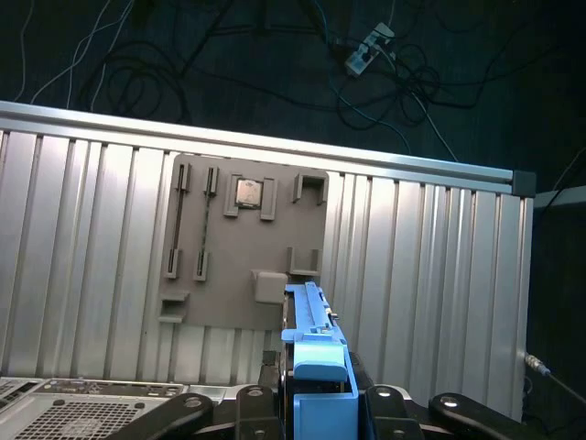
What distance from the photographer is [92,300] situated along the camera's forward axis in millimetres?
457

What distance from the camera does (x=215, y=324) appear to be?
465mm

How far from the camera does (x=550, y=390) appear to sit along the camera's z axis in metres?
1.414

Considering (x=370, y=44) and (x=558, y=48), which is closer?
(x=370, y=44)

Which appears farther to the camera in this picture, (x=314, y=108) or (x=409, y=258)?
(x=314, y=108)

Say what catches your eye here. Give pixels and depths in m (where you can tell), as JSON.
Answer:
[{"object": "ribbed metal table", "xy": [430, 276], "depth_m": 0.513}, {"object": "chip", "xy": [249, 192], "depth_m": 0.472}, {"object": "blue bracket", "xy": [316, 344]}, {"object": "grey holder plate", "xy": [243, 261], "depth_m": 0.473}]

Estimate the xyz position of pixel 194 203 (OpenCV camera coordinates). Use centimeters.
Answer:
(-12.7, -2.7, 46.8)

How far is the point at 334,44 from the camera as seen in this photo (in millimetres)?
1369

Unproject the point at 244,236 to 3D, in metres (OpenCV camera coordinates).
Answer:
(-0.063, 0.015, 0.475)

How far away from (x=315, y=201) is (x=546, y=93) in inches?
58.84

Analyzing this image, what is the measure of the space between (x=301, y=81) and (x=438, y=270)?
1047 millimetres

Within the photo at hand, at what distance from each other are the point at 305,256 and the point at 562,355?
1513 millimetres

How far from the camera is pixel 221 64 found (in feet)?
4.329

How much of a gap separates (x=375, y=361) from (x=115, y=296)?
35.5cm

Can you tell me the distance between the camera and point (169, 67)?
4.266 ft

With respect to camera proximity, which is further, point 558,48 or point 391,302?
point 558,48

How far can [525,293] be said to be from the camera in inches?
20.80

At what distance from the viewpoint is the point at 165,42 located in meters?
1.303
